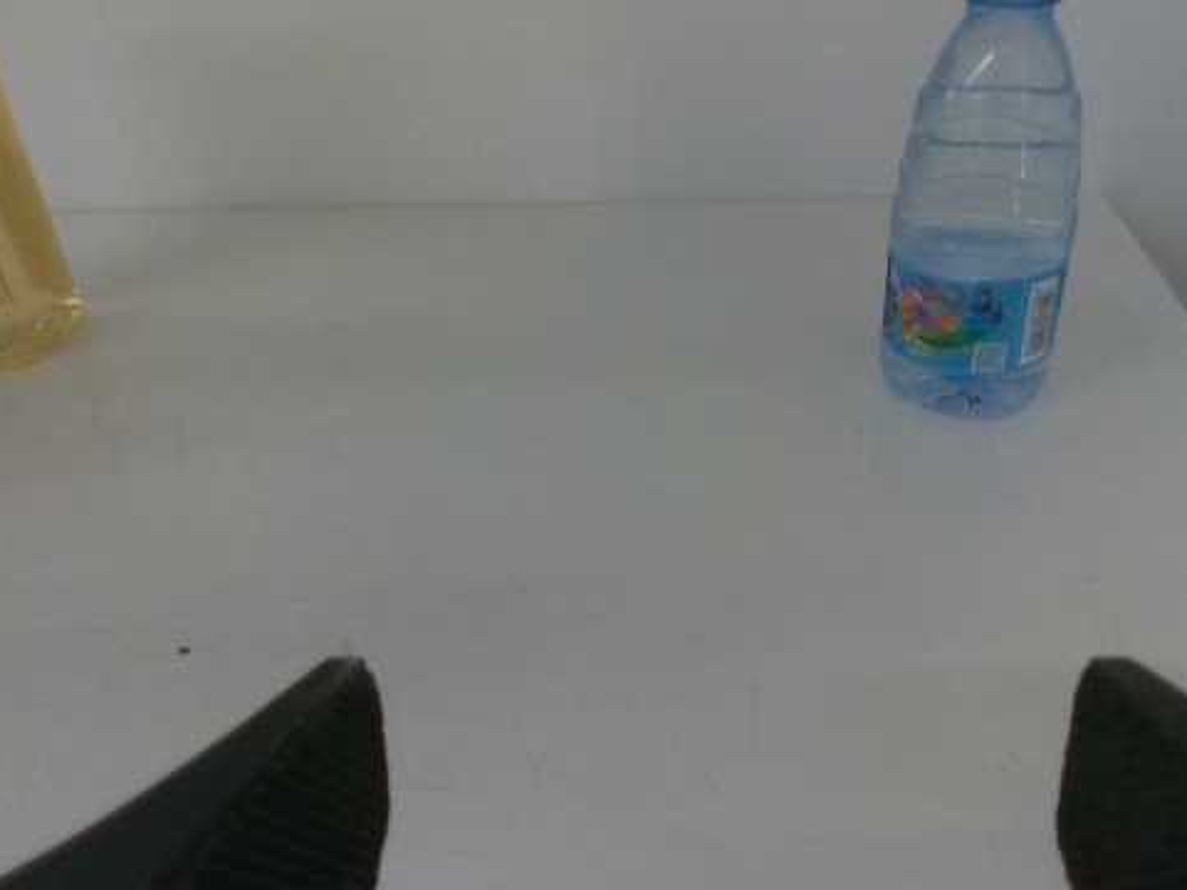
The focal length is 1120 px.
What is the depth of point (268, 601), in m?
0.362
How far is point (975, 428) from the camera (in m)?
0.433
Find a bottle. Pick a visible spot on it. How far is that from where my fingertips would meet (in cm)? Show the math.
Where the fingertips would meet: pixel (727, 741), depth ≈ 11.9 cm
Bottle: pixel (987, 189), depth ≈ 38.8 cm
Forward = object depth − fingertip depth = 38.8 − 11.9 = 26.9 cm
Right of the fingertips ≈ 10.5 cm
Down from the fingertips ≈ -11.9 cm
Straight-line distance = √(forward² + right² + down²) = √(26.9² + 10.5² + (-11.9)²) = 31.2 cm
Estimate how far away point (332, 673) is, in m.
0.110
